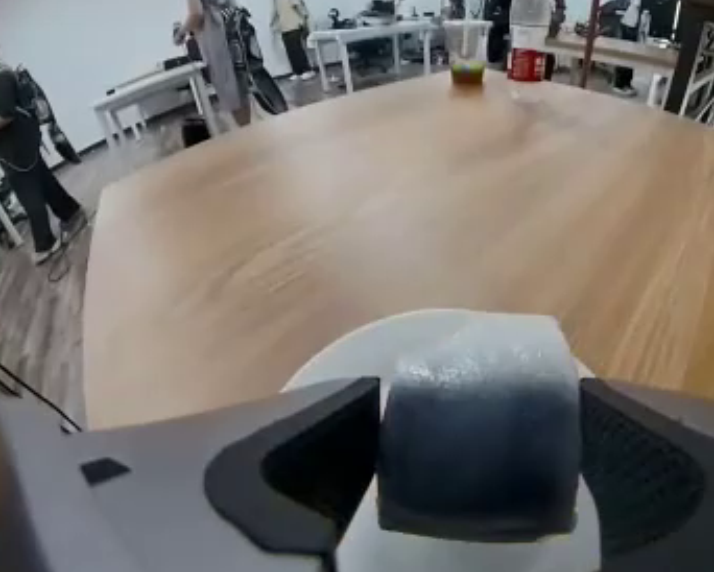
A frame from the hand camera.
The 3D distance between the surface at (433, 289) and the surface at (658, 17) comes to 425.8 cm.
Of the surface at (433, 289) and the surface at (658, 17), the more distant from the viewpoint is the surface at (658, 17).
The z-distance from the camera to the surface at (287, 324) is 21.9 cm.
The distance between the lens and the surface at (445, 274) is 21.4 cm.
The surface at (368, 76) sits 456.9 cm from the camera.
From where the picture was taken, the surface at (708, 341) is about 11.5 cm away.
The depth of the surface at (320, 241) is 27.2 cm.
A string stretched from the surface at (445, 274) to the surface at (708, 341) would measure 18.2 cm.
